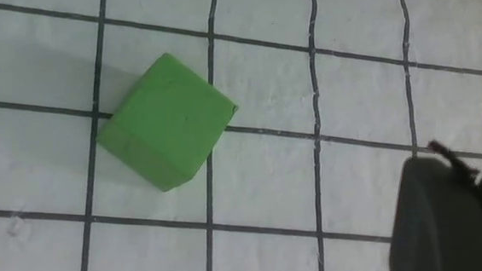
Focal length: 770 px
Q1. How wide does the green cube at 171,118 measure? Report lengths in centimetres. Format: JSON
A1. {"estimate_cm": 3.6}

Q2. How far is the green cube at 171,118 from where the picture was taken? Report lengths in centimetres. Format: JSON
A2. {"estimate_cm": 27.8}

